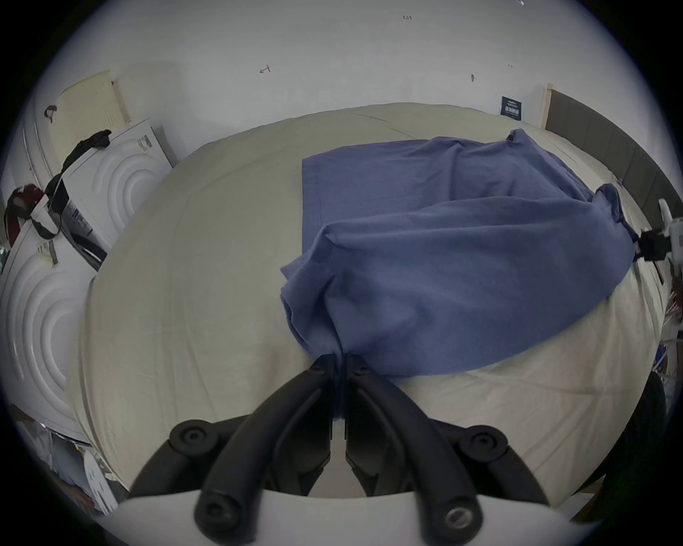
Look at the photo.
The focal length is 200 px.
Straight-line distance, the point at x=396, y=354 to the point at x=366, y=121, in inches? ~21.7 inches
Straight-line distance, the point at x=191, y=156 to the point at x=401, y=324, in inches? ~38.6 inches
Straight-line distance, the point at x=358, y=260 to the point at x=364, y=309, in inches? ~1.4 inches
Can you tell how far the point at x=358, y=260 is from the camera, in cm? ~14.9 centimeters
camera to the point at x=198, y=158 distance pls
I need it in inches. ~21.1 inches
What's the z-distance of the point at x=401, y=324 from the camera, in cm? ~12.7 centimeters
